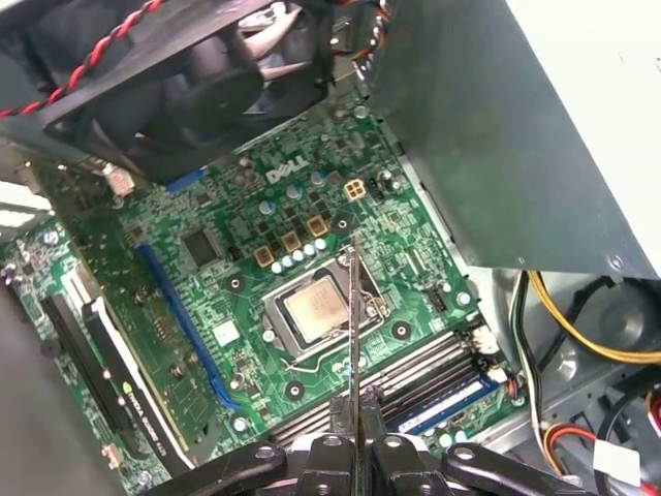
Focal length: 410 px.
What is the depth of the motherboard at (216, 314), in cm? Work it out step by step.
Real span: about 24.7 cm
Edges: (52, 357), (449, 255)
Span in pixels = sqrt((449 - 52)^2 + (357 - 255)^2) = 410 px
Distance from the camera = focal length * real span / span in pixels = 410 * 24.7 / 410 = 24.7 cm
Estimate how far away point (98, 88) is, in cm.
10.7
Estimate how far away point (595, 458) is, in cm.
19.6
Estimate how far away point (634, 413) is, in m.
0.241
